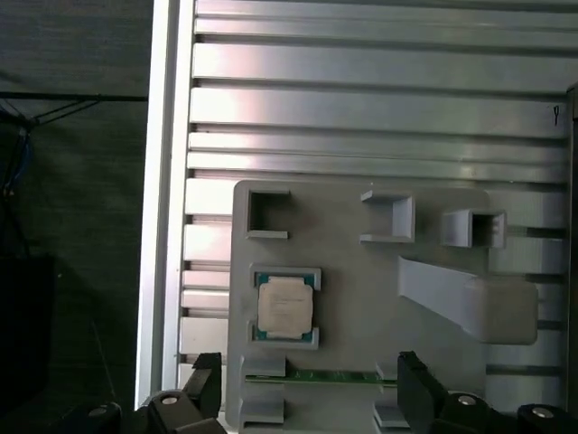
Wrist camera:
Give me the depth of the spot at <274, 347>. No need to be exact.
around 0.29 meters
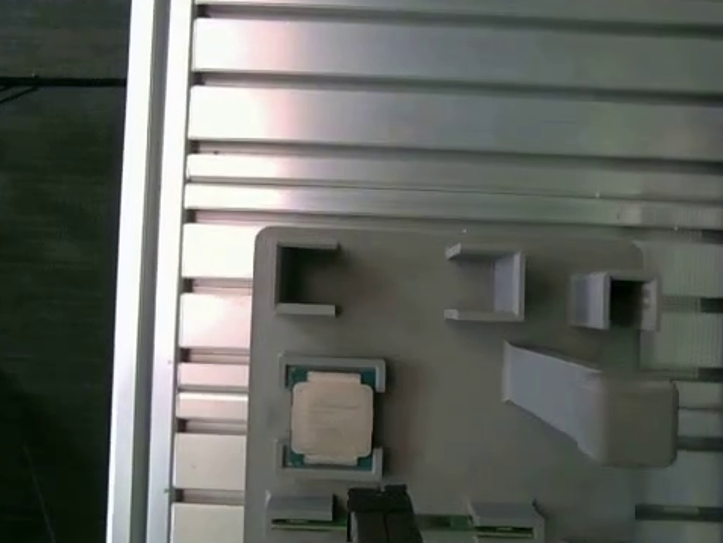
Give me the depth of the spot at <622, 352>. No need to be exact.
around 0.34 meters
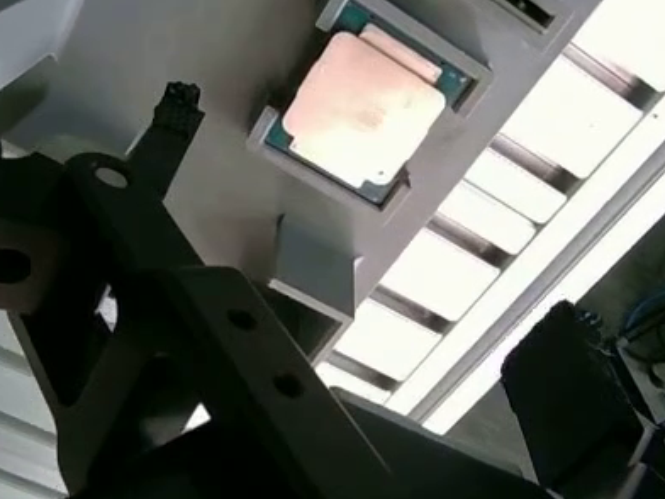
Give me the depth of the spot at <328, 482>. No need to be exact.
around 0.07 meters
